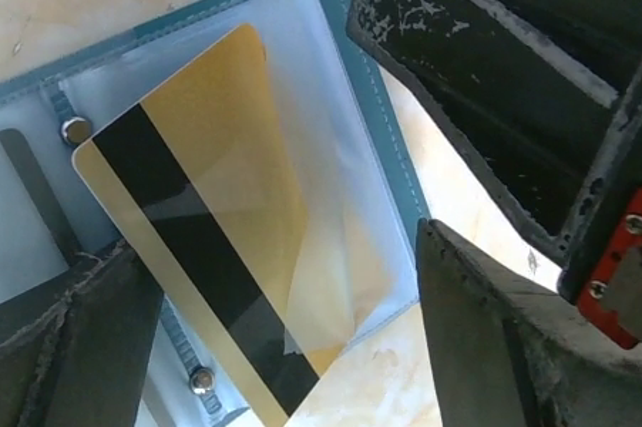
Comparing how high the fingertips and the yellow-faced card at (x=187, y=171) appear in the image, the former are lower.
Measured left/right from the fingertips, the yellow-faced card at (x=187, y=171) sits 2 cm to the left.
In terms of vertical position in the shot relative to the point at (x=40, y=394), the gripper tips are further up.
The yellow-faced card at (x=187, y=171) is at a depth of 13 cm.
